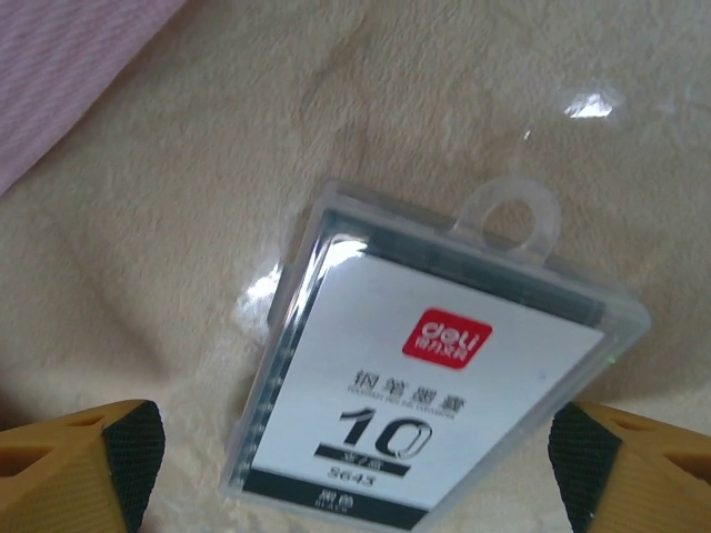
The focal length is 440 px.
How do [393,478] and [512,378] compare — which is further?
[393,478]

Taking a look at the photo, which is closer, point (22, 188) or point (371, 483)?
point (22, 188)

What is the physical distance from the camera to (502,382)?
0.08m

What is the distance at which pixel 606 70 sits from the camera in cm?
5.5

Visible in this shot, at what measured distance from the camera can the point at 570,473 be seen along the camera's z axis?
0.284 feet

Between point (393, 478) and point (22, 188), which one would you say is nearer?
point (22, 188)

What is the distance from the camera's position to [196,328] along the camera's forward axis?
0.292 ft

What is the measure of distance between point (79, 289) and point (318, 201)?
0.174 feet

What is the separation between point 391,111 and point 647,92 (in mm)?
33

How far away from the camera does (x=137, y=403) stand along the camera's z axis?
0.09m

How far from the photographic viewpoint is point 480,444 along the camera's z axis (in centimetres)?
8.8

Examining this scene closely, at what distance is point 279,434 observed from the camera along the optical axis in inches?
3.55

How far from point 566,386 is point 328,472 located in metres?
0.05

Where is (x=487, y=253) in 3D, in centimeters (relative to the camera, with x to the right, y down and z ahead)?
(2.0, -0.2, 6.5)

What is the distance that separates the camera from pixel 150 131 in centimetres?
6.5

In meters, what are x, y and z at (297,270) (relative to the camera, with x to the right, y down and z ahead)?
(-0.009, 0.001, 0.074)

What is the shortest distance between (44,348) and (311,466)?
6.5cm
